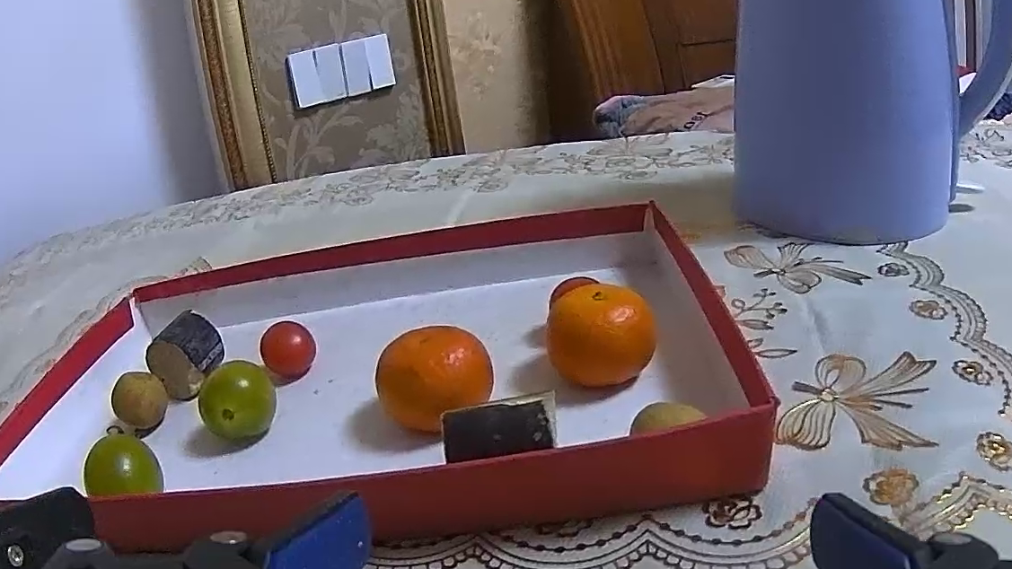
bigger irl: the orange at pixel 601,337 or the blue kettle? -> the blue kettle
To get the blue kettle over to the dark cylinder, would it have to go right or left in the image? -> left
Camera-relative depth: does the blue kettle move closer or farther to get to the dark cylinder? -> closer
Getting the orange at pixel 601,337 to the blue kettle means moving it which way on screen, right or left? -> right
